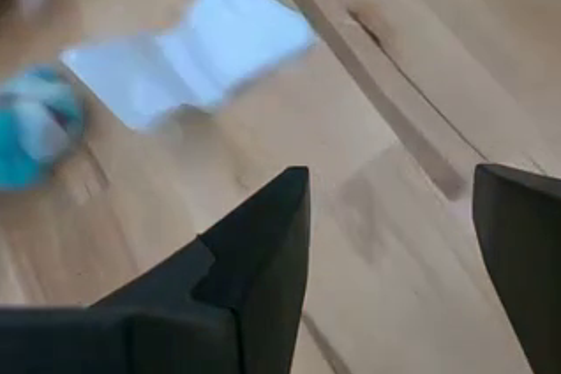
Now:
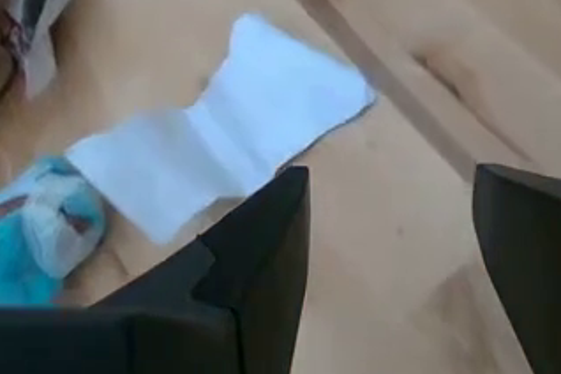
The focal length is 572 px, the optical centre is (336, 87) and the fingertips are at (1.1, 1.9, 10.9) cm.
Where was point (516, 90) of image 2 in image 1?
[424, 46]
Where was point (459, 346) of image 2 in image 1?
[356, 223]
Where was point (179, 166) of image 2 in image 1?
[151, 77]
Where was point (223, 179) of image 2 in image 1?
[185, 91]
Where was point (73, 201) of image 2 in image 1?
[57, 102]
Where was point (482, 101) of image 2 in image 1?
[398, 51]
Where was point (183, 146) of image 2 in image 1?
[154, 64]
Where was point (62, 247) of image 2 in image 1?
[47, 138]
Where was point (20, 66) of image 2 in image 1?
out of view
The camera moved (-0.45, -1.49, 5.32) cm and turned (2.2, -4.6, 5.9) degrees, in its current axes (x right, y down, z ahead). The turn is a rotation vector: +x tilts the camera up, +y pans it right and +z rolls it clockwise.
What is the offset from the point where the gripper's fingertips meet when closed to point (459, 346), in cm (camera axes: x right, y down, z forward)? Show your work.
Same point in image 1: (356, 223)
Lens distortion: small
Without the rotation = (356, 223) rotated by (-2.2, 4.6, -5.9) degrees = (418, 242)
Parallax in y = 242 - 346 = -104 px
Pixels from centre = 242 - 87 = 155 px
Depth = (focal length * move down - pixels from centre * move ahead) / parallax = (572 * (-1.49) - 155 * 5.32) / (-104) = (-852.28 - 824.6) / (-104) = -1676.88 / (-104) = 16.1 cm
Right of the camera = (x - centre x) * depth / focal length = (459 - 336) * 16.1 / 572 = 3.5 cm
Down from the camera = (y - centre y) * depth / focal length = (346 - 87) * 16.1 / 572 = 7.3 cm
From the fingertips = (right, down, depth) - fingertips = (3.5, 7.3, 16.1) - (1.1, 1.9, 10.9) = (2.4, 5.4, 5.2) cm
Between the fingers? no
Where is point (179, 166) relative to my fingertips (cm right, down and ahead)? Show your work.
Same point in image 1: (151, 77)
Lens distortion: small
Without the rotation = (151, 77) rotated by (-2.2, 4.6, -5.9) degrees = (201, 115)
Parallax in y = 115 - 166 = -51 px
Pixels from centre = 115 - 87 = 28 px
Depth = (focal length * move down - pixels from centre * move ahead) / parallax = (572 * (-1.49) - 28 * 5.32) / (-51) = (-852.28 - 148.96) / (-51) = -1001.24 / (-51) = 19.6 cm
Right of the camera = (x - centre x) * depth / focal length = (179 - 336) * 19.6 / 572 = -5.4 cm
Down from the camera = (y - centre y) * depth / focal length = (166 - 87) * 19.6 / 572 = 2.7 cm
From the fingertips = (right, down, depth) - fingertips = (-5.4, 2.7, 19.6) - (1.1, 1.9, 10.9) = (-6.5, 0.8, 8.7) cm
Between the fingers? no
